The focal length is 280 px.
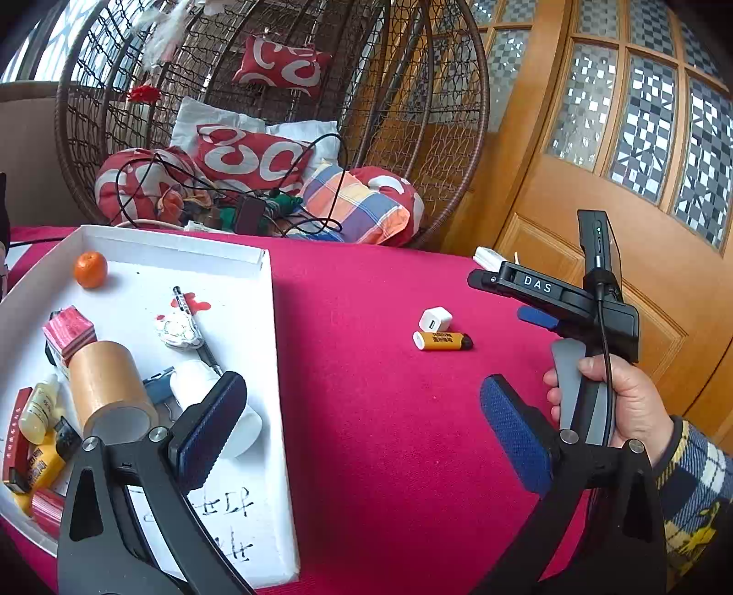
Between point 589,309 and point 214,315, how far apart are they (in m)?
0.300

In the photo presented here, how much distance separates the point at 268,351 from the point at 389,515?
0.134 m

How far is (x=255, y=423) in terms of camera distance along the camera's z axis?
5.52 inches

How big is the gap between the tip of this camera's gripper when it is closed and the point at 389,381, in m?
0.124

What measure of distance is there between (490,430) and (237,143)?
860 millimetres

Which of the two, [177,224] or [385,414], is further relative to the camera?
[177,224]

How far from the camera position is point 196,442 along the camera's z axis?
6.5cm

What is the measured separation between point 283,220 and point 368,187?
0.216m

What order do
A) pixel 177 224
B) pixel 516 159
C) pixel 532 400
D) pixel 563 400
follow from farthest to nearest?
1. pixel 516 159
2. pixel 177 224
3. pixel 532 400
4. pixel 563 400

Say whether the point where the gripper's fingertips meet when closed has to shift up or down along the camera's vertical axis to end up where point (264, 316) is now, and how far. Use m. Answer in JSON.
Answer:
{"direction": "up", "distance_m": 0.021}

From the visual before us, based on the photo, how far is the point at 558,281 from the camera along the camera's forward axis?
157 mm

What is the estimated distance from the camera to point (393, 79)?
789 millimetres

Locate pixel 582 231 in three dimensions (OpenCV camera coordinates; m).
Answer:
(0.166, -0.052, 0.161)

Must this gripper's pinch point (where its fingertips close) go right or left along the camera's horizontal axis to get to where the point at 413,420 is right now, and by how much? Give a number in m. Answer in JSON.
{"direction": "right", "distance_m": 0.042}

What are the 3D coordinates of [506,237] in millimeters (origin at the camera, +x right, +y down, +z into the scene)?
(393, -172, 691)

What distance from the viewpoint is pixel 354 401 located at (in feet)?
0.705

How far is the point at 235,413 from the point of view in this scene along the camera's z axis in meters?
0.096

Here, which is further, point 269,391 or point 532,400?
point 532,400

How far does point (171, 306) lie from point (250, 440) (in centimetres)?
16.0

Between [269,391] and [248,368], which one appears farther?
[248,368]

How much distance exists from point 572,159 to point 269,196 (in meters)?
0.790

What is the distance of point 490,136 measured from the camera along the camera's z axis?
653 millimetres

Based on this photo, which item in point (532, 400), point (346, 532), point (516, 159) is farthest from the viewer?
point (516, 159)

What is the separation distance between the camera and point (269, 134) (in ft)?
2.410

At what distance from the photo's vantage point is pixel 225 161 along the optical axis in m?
0.633

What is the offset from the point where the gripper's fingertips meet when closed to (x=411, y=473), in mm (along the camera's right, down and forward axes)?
(35, 88, 40)

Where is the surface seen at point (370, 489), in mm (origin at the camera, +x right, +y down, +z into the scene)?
(5, 123, 153)
